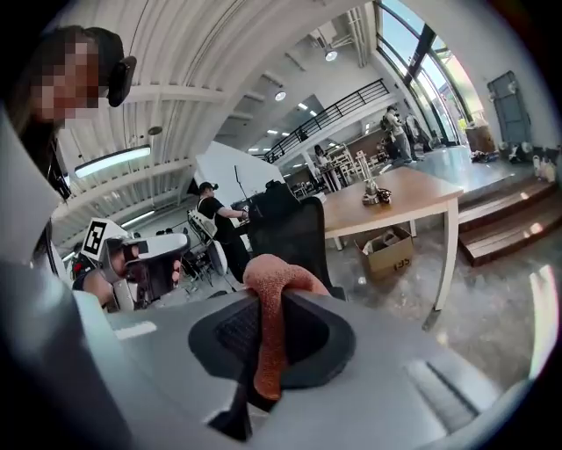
<question>From the camera's viewpoint, is pixel x=158, y=186 closer in than pixel x=352, y=220? Answer yes or no.</question>
<answer>no</answer>
<question>Where along the depth axis is pixel x=305, y=113, counting from the camera?</question>
<answer>5.76 m.</answer>
<question>Please tell me whether pixel x=287, y=105 or pixel x=202, y=121 is farther from the camera.</question>
<answer>My answer is pixel x=287, y=105.</answer>
<question>Is the distance from the camera to pixel x=356, y=201 smaller than the distance from the camera to pixel x=326, y=280? Answer yes or no.</question>
<answer>no</answer>
<question>Q: distance between pixel x=287, y=105 and pixel x=158, y=186?</question>
<answer>That's roughly 6.52 m.</answer>
<question>Estimate the true distance between pixel x=305, y=113 and pixel x=352, y=220.</question>
<answer>approx 7.75 m</answer>
